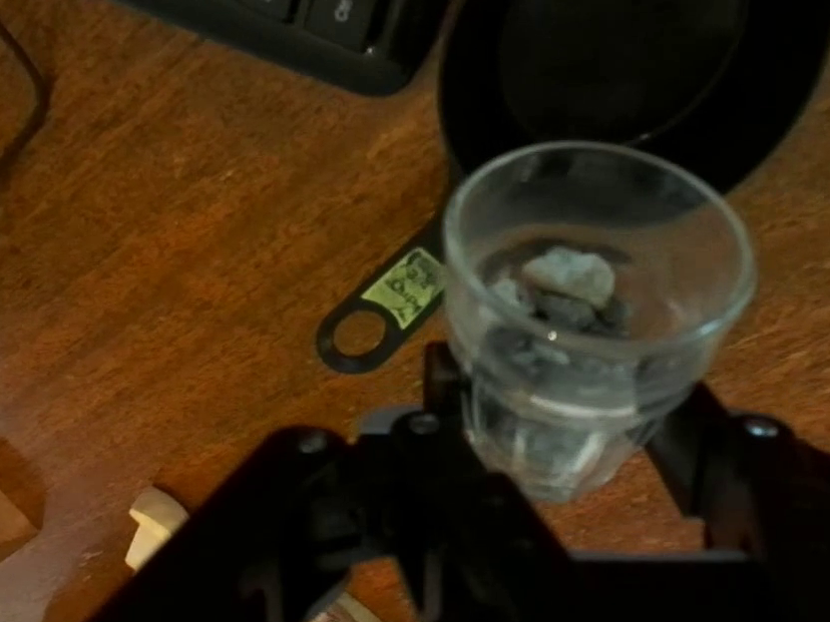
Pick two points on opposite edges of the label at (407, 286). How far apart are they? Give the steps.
Real size ≈ 1.5 cm
Endpoints: (390, 269), (427, 306)
Apparent size = √((427 - 390)² + (306 - 269)²) = 52 px
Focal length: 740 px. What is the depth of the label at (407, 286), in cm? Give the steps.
Depth = focal length · real size / apparent size = 740 · 1.5 / 52 = 21.3 cm
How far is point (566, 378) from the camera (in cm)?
12.9
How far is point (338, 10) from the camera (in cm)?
19.5
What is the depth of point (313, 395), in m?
0.294
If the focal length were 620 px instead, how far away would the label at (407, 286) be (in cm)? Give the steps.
Depth = focal length · real size / apparent size = 620 · 1.5 / 52 = 17.9 cm
